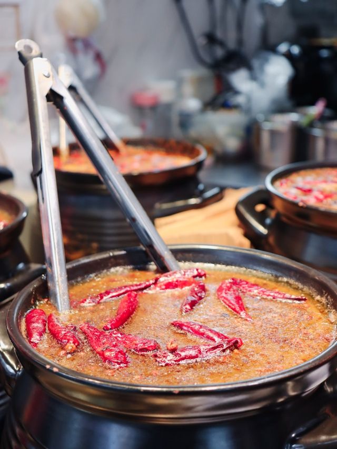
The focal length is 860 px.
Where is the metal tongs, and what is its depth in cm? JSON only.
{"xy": [47, 178], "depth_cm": 84.6}
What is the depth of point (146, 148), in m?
1.491
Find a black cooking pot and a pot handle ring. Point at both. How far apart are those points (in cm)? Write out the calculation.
Black cooking pot: at (149, 188), depth ≈ 122.3 cm
Pot handle ring: at (189, 202), depth ≈ 126.9 cm
Difference across the image ≈ 6.1 cm
Depth difference = 126.9 - 122.3 = 4.6 cm
Total distance = √(difference across the image² + depth difference²) = √(6.1² + 4.6²) = 7.6 cm
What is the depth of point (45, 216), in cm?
84.7
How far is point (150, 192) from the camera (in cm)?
123.1
